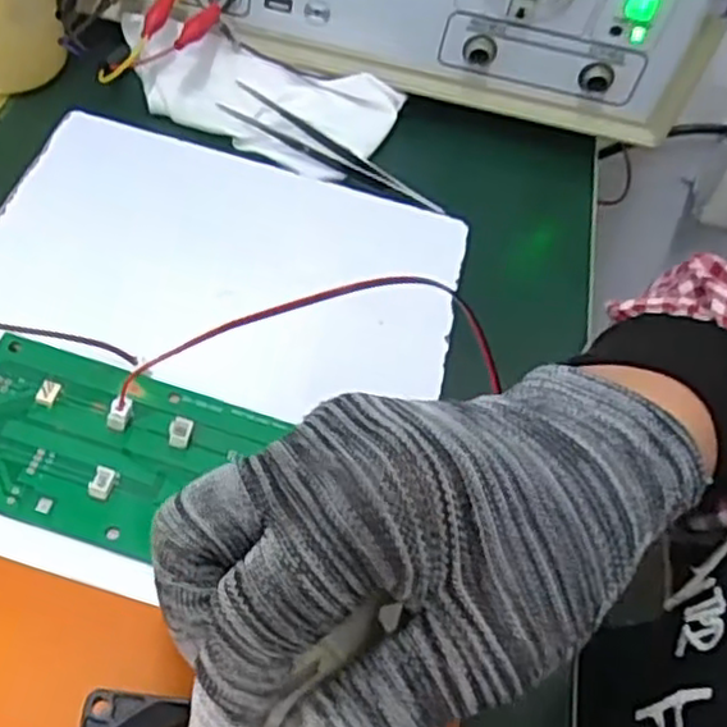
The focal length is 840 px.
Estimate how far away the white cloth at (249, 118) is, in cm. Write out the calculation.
Endpoints: (142, 59), (384, 141)
Actual size ≈ 12.8 cm
Size in the image = √((384 - 142)² + (141 - 59)²) = 256 px
Depth = focal length × actual size / size in the image = 840 × 12.8 / 256 = 42.0 cm
